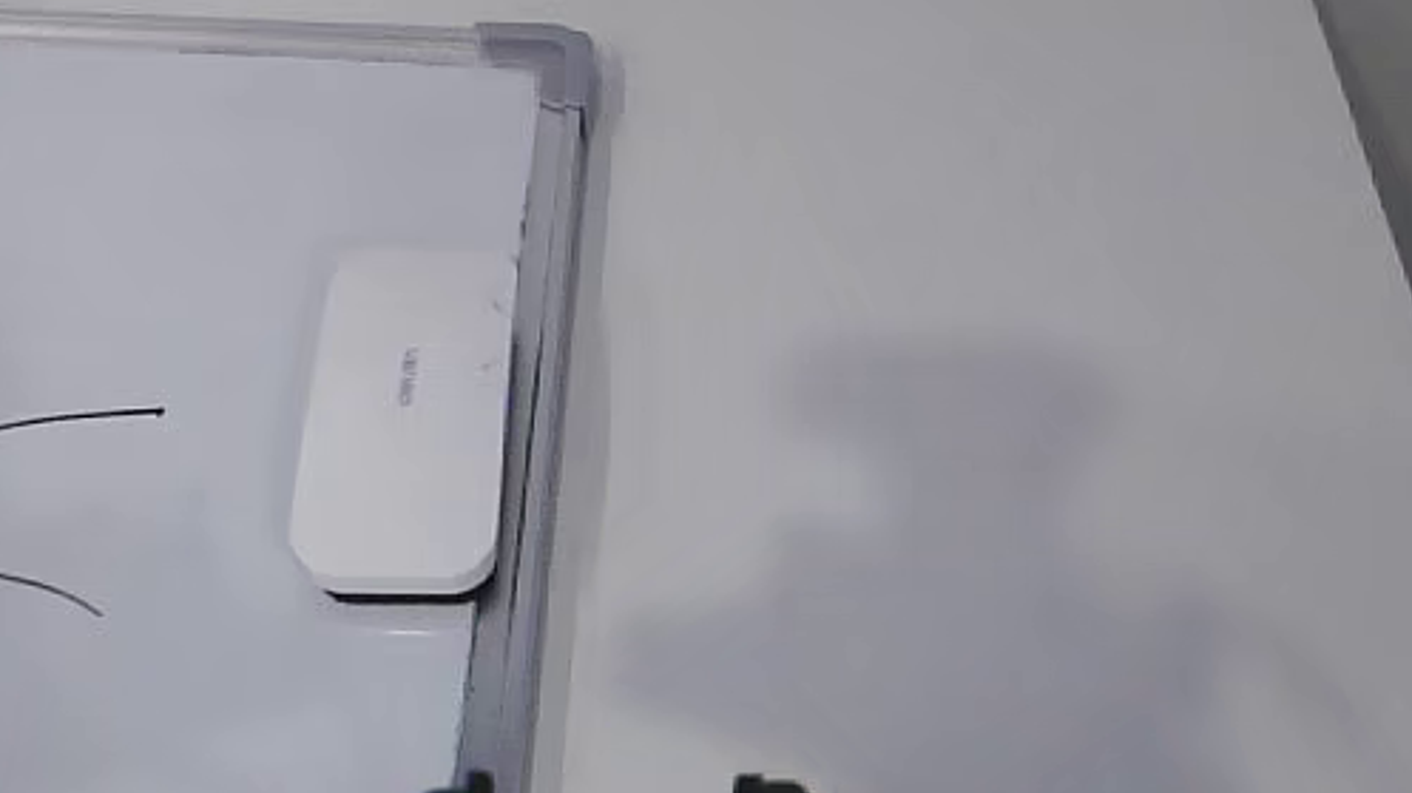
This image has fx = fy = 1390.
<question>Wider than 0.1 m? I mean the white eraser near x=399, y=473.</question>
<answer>no</answer>
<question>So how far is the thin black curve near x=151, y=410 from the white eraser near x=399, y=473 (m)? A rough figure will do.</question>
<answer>0.11</answer>
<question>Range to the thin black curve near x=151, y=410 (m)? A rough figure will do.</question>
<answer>0.46</answer>
